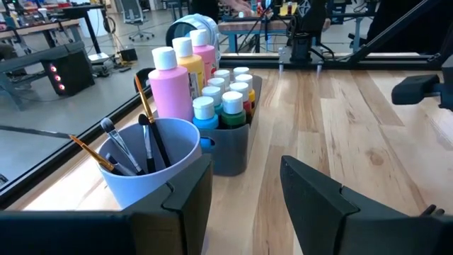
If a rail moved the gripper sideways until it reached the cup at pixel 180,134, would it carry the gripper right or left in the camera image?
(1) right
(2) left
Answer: 2
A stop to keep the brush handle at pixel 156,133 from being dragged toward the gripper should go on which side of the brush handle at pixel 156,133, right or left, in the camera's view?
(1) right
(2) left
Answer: 1
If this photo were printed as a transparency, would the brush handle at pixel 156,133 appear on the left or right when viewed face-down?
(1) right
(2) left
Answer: 1
